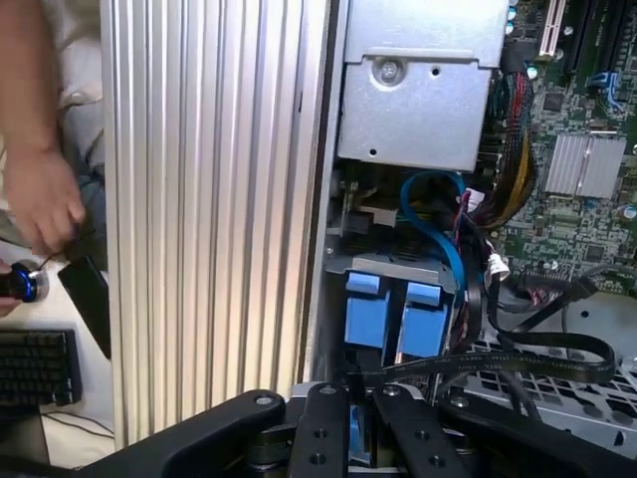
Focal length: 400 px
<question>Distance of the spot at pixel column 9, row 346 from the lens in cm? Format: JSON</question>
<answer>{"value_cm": 64.1}</answer>
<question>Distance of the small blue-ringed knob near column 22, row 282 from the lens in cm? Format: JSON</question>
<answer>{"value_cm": 60.1}</answer>
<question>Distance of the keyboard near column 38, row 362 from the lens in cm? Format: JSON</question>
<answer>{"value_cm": 63.1}</answer>
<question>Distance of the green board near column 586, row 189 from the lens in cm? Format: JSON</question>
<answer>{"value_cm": 28.0}</answer>
